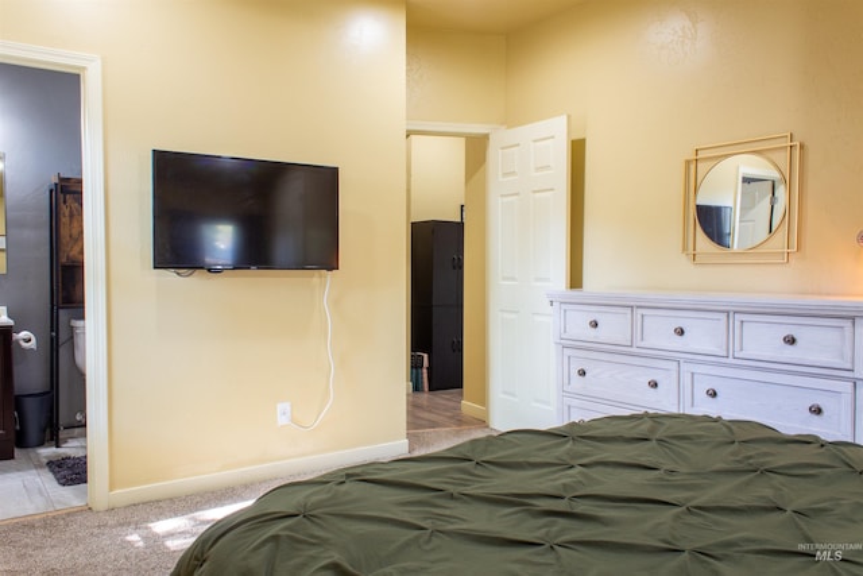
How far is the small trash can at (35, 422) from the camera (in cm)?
404.7
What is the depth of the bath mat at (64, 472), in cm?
352.9
